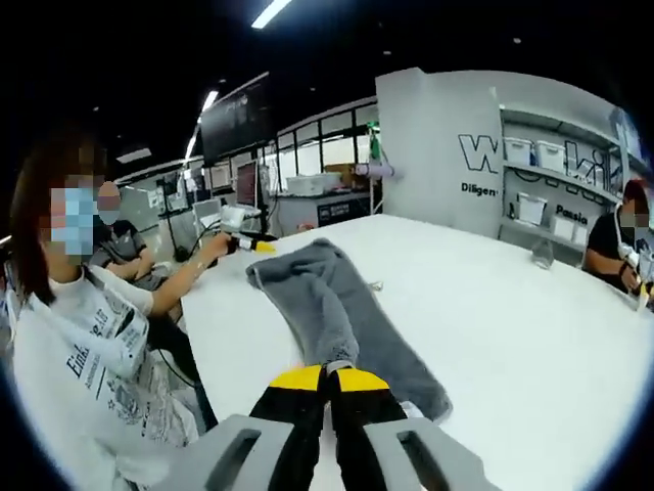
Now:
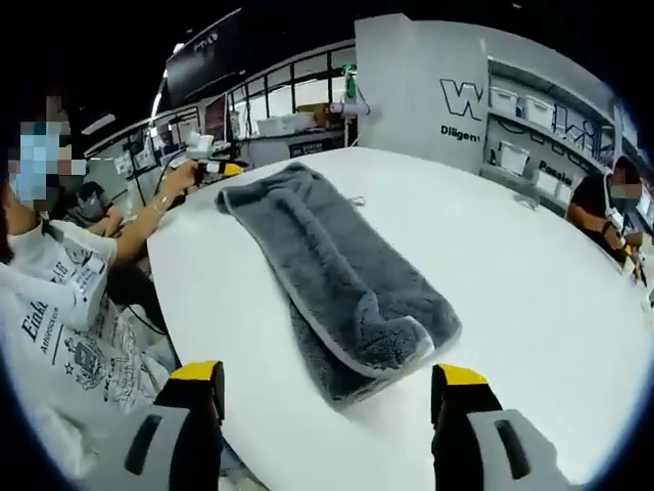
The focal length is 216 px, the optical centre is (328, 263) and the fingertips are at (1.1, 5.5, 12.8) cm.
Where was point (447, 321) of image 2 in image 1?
[440, 405]
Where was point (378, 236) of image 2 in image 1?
[392, 327]
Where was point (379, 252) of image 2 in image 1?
[391, 342]
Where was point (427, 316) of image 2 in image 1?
[424, 400]
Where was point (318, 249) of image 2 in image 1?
[339, 336]
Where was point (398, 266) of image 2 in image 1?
[405, 357]
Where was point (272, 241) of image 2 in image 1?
[299, 324]
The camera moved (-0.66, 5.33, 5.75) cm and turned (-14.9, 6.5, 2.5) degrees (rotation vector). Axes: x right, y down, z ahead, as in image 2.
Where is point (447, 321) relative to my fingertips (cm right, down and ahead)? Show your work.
In image 1: (440, 405)
Lens distortion: too large to triangulate
Depth by eye ≈ 20.9 cm
Right of the camera ≈ 13.4 cm
Down from the camera ≈ 6.5 cm
Offset = (right, down, depth) - fingertips = (13.4, 6.5, 20.9) - (1.1, 5.5, 12.8) = (12.3, 1.0, 8.1) cm
Would closing now pinch that exact spot? no
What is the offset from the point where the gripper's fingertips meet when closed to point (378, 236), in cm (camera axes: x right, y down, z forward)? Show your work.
In image 1: (392, 327)
Lens distortion: too large to triangulate
Depth by eye ≈ 34.5 cm
Right of the camera ≈ 8.2 cm
Down from the camera ≈ -4.4 cm
Offset = (right, down, depth) - fingertips = (8.2, -4.4, 34.5) - (1.1, 5.5, 12.8) = (7.1, -9.9, 21.7) cm
Would closing now pinch that exact spot? no
